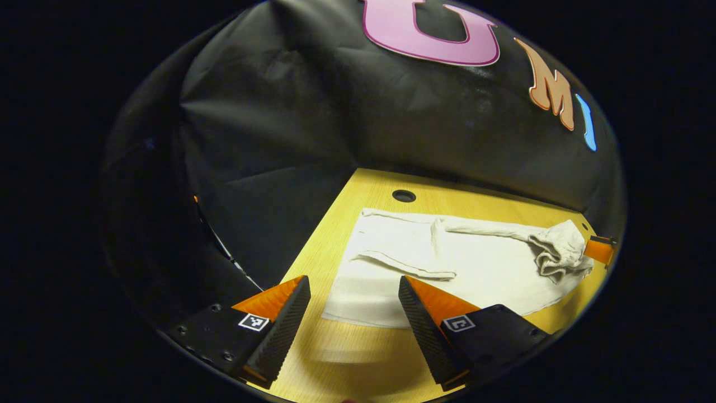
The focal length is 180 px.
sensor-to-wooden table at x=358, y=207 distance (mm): 330
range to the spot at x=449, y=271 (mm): 193
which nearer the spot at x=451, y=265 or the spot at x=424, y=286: spot at x=424, y=286
